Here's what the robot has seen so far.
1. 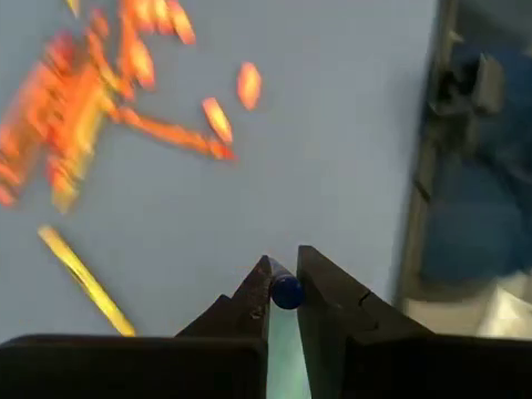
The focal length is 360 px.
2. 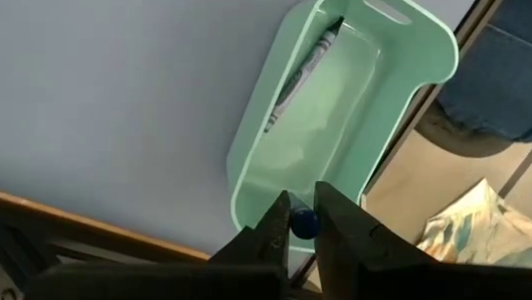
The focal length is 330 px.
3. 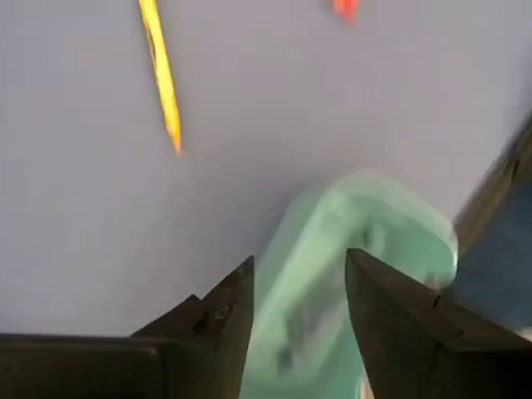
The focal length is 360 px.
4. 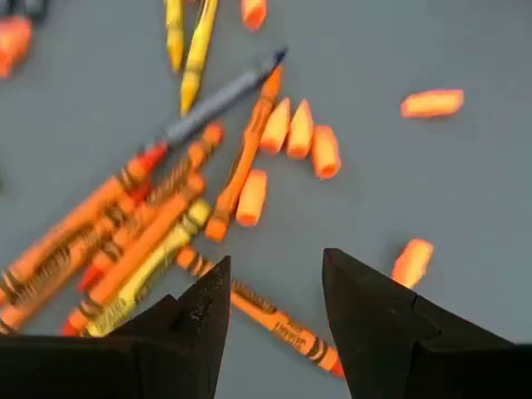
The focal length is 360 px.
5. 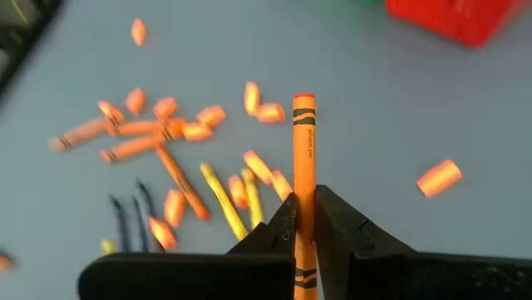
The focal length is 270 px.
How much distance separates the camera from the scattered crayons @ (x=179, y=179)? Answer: 0.228 m
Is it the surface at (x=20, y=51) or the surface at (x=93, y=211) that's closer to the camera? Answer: the surface at (x=93, y=211)
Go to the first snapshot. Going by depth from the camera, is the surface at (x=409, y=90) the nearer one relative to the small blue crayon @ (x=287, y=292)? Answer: no
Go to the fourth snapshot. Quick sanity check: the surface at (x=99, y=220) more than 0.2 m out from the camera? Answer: no
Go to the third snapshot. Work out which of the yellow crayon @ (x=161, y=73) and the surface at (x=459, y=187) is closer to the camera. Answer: the yellow crayon @ (x=161, y=73)
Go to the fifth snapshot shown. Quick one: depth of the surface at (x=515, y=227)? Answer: 0.158 m
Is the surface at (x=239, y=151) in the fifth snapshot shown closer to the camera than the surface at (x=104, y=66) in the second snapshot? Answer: no
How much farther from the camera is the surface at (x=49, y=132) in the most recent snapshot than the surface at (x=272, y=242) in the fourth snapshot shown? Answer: 0.149 m
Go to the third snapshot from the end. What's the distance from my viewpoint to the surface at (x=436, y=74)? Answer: 0.271 m
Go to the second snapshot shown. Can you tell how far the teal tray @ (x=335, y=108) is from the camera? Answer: 0.248 m
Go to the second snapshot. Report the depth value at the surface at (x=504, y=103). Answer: 0.501 m
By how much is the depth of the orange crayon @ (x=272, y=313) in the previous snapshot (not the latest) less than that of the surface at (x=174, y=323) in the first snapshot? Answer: 0.090 m
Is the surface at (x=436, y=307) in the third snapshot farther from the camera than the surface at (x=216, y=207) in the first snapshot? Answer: no
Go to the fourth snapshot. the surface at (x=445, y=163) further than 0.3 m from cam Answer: no
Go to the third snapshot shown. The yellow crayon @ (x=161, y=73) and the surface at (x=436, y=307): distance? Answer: 0.187 m
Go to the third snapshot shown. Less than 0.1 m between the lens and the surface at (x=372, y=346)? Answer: yes
